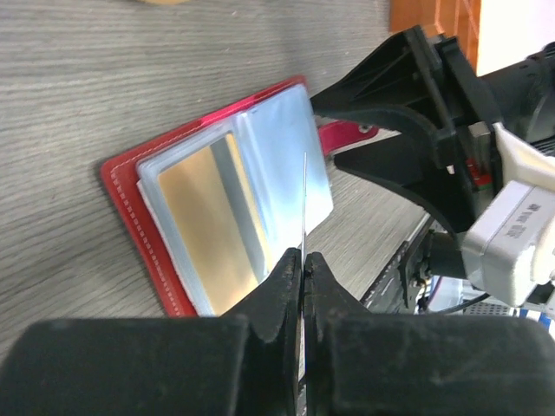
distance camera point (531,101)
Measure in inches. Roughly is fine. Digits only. 7
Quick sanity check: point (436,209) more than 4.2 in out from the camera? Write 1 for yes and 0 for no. 1
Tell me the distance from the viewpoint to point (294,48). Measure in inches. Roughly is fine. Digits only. 10
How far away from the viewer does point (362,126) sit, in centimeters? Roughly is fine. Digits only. 29
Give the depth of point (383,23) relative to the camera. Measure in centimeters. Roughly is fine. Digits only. 37
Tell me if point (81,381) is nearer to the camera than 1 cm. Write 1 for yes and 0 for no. 0
